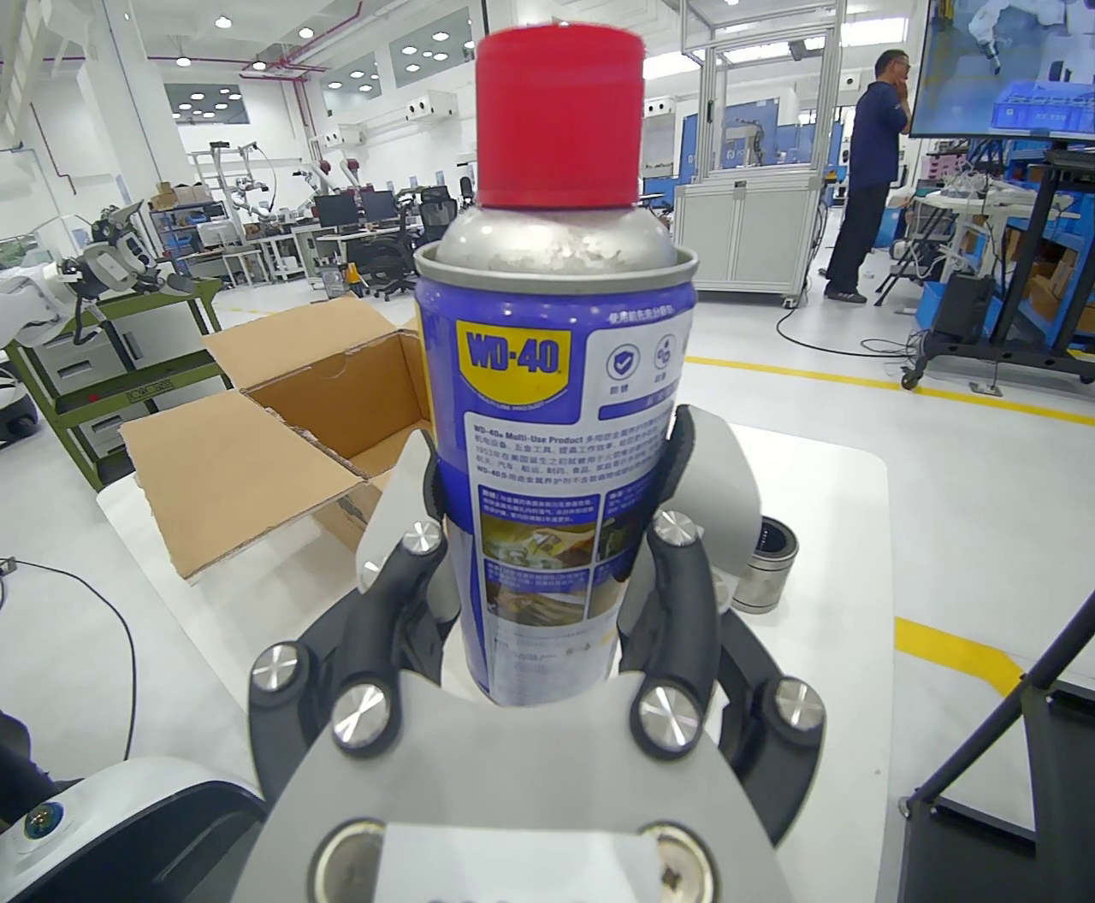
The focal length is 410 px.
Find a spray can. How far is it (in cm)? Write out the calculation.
Position in the image: (549, 480)
Edges: (426, 365), (683, 365)
Size in pixels = 683 − 426 = 257 px
Physical size ≈ 5.6 cm
Distance from the camera = focal length × physical size / size in pixels = 410 × 5.6 / 257 = 8.9 cm
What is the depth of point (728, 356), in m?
2.414
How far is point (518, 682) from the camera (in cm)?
13.6
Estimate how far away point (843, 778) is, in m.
0.234
